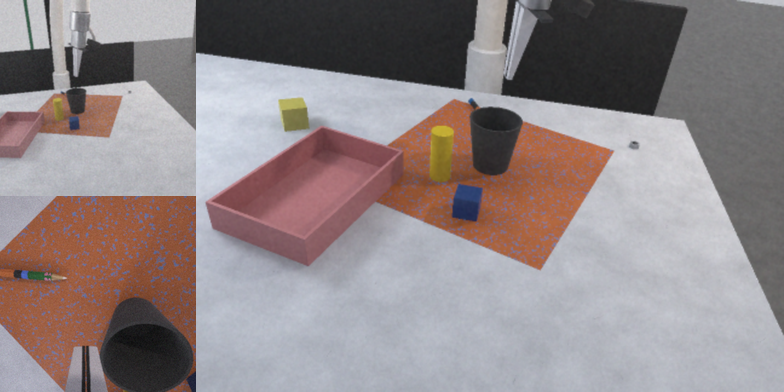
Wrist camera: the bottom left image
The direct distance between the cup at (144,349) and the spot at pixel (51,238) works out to 17.2 centimetres.
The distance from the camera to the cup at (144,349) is 23.4 centimetres.
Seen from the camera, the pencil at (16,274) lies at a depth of 23.3 centimetres.
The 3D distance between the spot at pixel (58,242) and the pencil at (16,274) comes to 6.6 centimetres.
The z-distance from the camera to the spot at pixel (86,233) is 22.0 centimetres.
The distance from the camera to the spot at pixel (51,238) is 22.5 centimetres.
